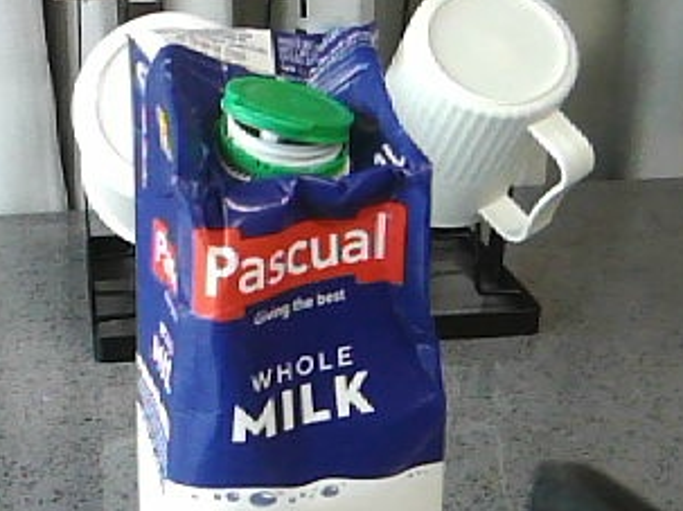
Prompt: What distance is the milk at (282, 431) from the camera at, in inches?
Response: 9.9 in

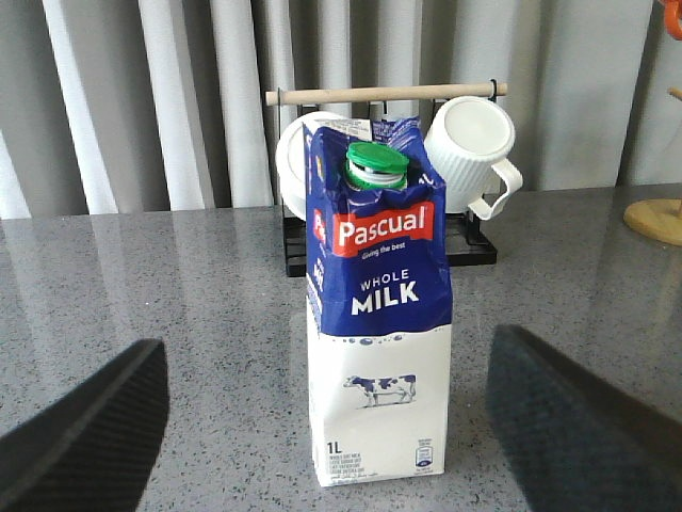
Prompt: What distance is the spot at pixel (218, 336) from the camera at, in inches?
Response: 17.6 in

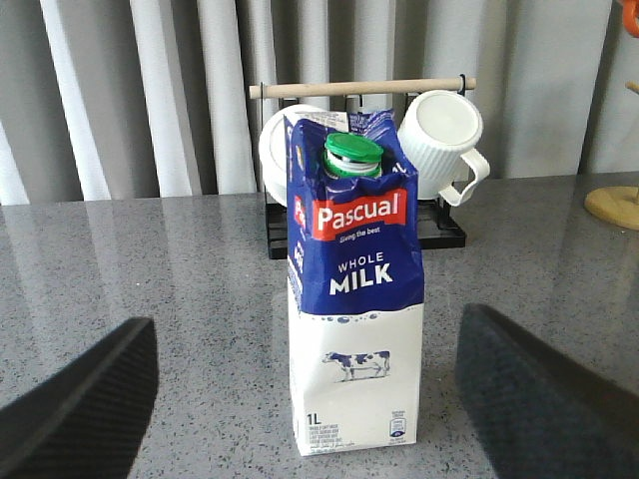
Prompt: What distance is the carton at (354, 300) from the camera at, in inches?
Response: 10.1 in

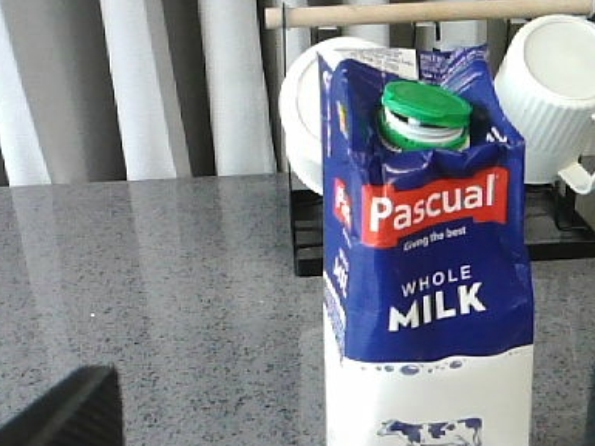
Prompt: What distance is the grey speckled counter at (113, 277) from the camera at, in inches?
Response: 22.0 in

